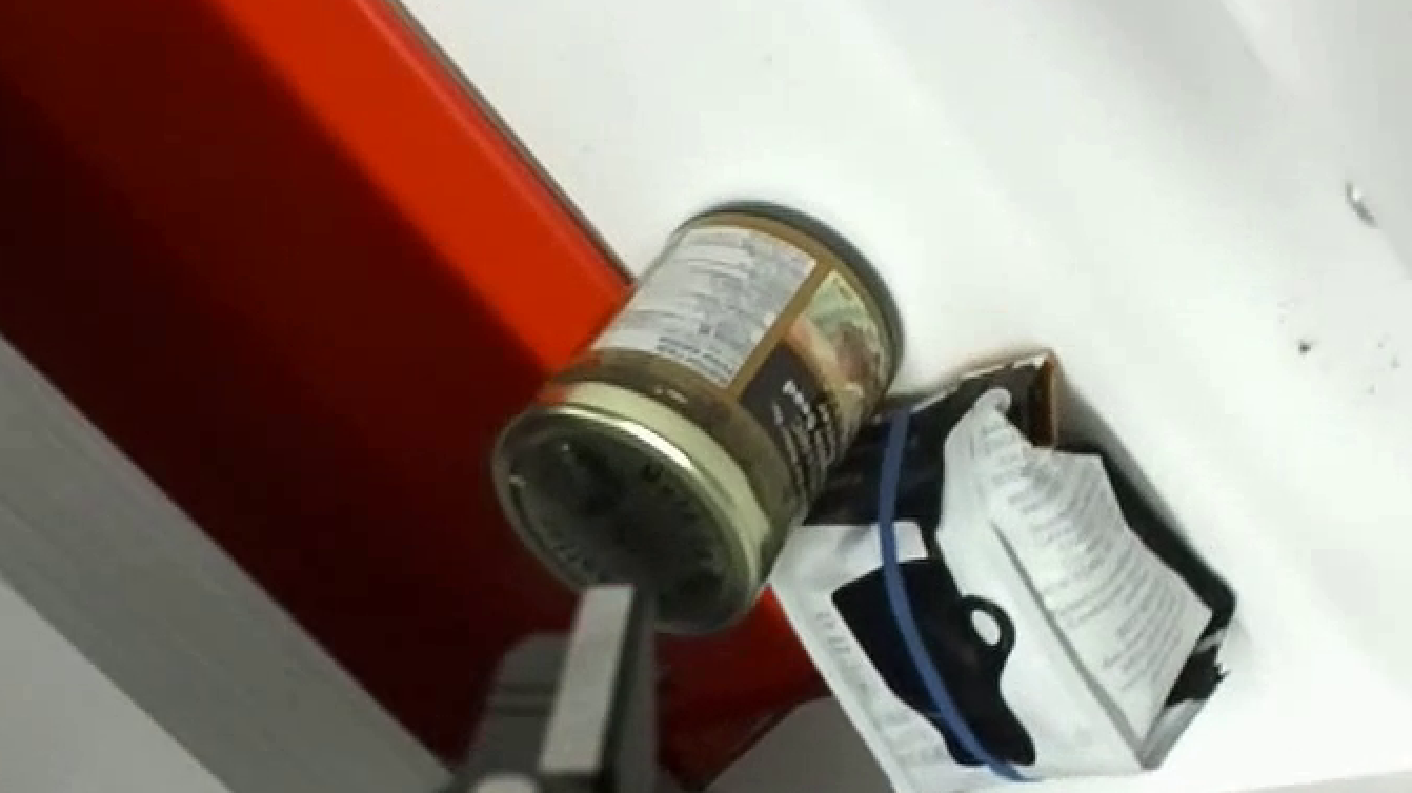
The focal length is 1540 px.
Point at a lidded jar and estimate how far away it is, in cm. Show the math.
Location: (731, 360)
Endpoints: (580, 589), (818, 221)
Size in pixels = sqrt((818 - 580)^2 + (589 - 221)^2) = 438 px
Physical size: about 11.1 cm
Distance from the camera = focal length * physical size / size in pixels = 1540 * 11.1 / 438 = 39.0 cm
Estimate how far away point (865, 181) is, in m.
0.381
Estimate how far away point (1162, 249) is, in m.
0.356
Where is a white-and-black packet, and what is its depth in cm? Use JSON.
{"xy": [1013, 613], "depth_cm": 37.7}
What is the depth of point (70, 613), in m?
0.325
